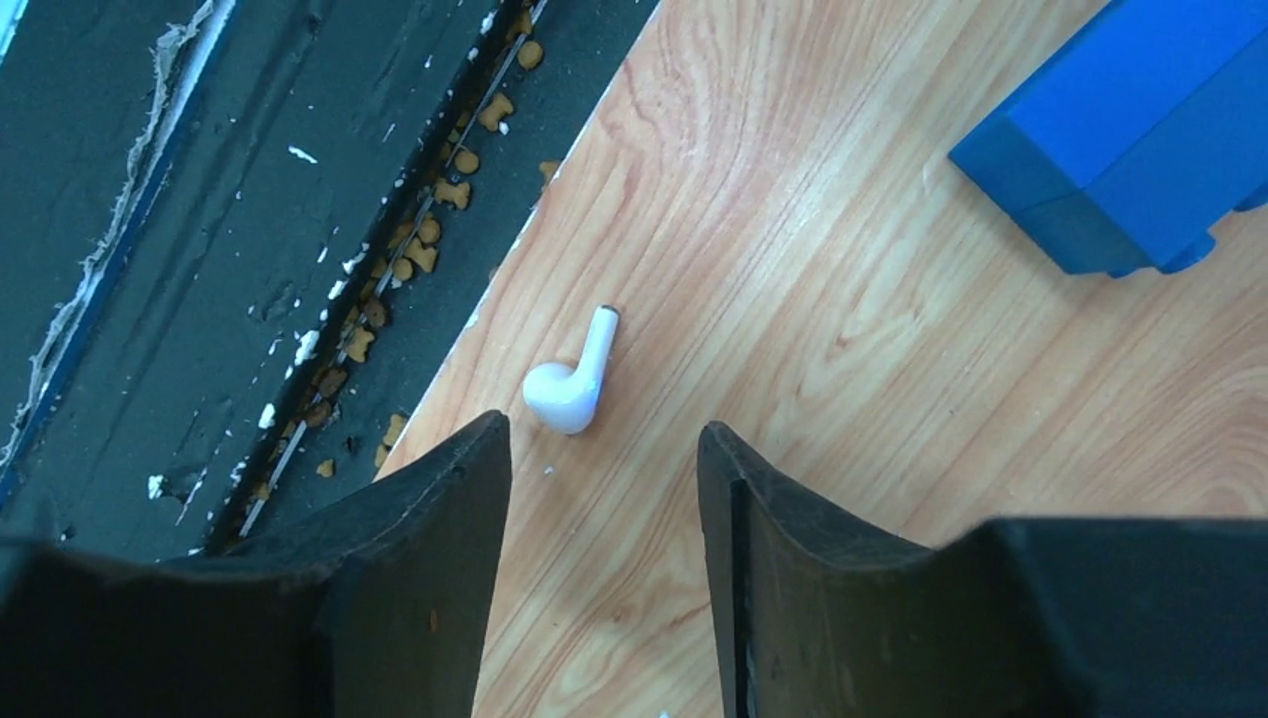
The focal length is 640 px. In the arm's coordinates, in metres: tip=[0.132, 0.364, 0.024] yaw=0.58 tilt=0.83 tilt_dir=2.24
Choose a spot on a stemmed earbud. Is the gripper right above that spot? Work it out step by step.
Stemmed earbud: pixel (573, 382)
Going straight down, the gripper lands at: (609, 424)
Offset right in the image ≈ -0.008 m
Offset up in the image ≈ 0.011 m
Image right, in the arm's axes = (cos(yaw), sin(yaw)) = (cos(0.58), sin(0.58)) = (0.836, 0.548)
Image up, in the arm's axes = (-sin(yaw), cos(yaw)) = (-0.548, 0.836)
Move = offset right × image right + offset up × image up = -0.008 × (0.836, 0.548) + 0.011 × (-0.548, 0.836) = (-0.013, 0.005) m
Goal = tip + move = (0.132, 0.364) + (-0.013, 0.005) = (0.119, 0.369) m
Length of the move = √((-0.013)² + 0.005²) = 0.014 m
Lined up (within 0.02 m)? 0.014 < 0.02, so yes
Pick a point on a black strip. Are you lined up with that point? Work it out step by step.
Black strip: pixel (226, 225)
Going straight down, the gripper lands at: (609, 424)
Offset right in the image ≈ -0.106 m
Offset up in the image ≈ 0.054 m
Image right, in the arm's axes = (cos(yaw), sin(yaw)) = (cos(0.58), sin(0.58)) = (0.836, 0.548)
Image up, in the arm's axes = (-sin(yaw), cos(yaw)) = (-0.548, 0.836)
Move = offset right × image right + offset up × image up = -0.106 × (0.836, 0.548) + 0.054 × (-0.548, 0.836) = (-0.118, -0.013) m
Goal = tip + move = (0.132, 0.364) + (-0.118, -0.013) = (0.014, 0.351) m
Length of the move = √((-0.118)² + (-0.013)²) = 0.119 m
Lined up (within 0.02 m)? 0.119 ≥ 0.02, so no
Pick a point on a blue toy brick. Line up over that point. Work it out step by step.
Blue toy brick: pixel (1138, 135)
Going straight down, the gripper lands at: (609, 424)
Offset right in the image ≈ 0.099 m
Offset up in the image ≈ 0.057 m
Image right, in the arm's axes = (cos(yaw), sin(yaw)) = (cos(0.58), sin(0.58)) = (0.836, 0.548)
Image up, in the arm's axes = (-sin(yaw), cos(yaw)) = (-0.548, 0.836)
Move = offset right × image right + offset up × image up = 0.099 × (0.836, 0.548) + 0.057 × (-0.548, 0.836) = (0.052, 0.102) m
Goal = tip + move = (0.132, 0.364) + (0.052, 0.102) = (0.184, 0.466) m
Length of the move = √(0.052² + 0.102²) = 0.114 m
Lined up to begin with (within 0.02 m)? 0.114 ≥ 0.02, so no
